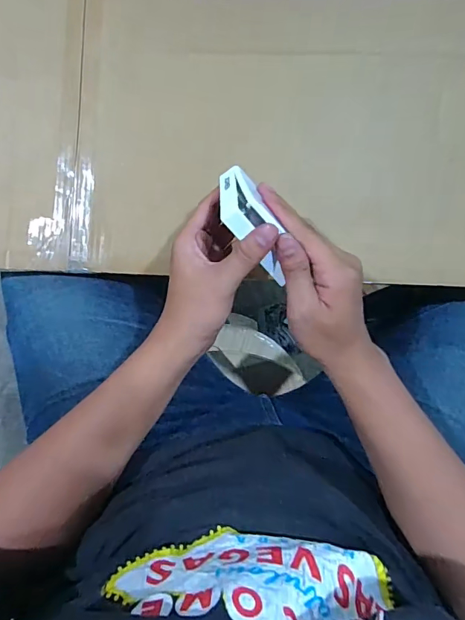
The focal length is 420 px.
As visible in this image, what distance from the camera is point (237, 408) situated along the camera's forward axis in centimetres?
46.7

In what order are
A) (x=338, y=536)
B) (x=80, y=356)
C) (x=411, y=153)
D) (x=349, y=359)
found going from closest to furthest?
(x=338, y=536) → (x=349, y=359) → (x=80, y=356) → (x=411, y=153)

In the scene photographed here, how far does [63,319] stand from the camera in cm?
47.9

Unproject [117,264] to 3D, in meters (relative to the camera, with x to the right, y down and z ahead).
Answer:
(-0.136, -0.055, 0.485)

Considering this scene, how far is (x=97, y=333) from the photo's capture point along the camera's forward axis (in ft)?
1.54

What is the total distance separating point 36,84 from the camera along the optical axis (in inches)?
18.53

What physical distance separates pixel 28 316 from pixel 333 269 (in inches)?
13.95

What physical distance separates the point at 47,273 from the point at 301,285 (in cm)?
31.4

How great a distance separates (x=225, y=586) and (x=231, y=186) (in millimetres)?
275

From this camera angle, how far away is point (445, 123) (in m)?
0.47

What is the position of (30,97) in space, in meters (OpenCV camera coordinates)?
(-0.247, -0.261, 0.473)

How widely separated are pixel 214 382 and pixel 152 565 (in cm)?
21.3

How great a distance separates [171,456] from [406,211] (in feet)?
1.28

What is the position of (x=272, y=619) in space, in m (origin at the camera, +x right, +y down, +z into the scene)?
(0.020, 0.162, 0.252)

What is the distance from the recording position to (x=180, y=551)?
0.32 m

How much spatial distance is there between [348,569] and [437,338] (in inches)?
12.39

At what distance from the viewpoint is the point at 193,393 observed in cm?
47.9

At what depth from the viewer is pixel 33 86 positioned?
471 mm

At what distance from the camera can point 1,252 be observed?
0.48 metres

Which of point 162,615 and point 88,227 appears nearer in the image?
point 162,615

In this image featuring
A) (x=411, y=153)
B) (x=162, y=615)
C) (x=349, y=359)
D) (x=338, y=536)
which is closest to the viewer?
(x=162, y=615)

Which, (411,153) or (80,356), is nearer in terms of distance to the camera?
(80,356)

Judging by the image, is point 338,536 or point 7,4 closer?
point 338,536
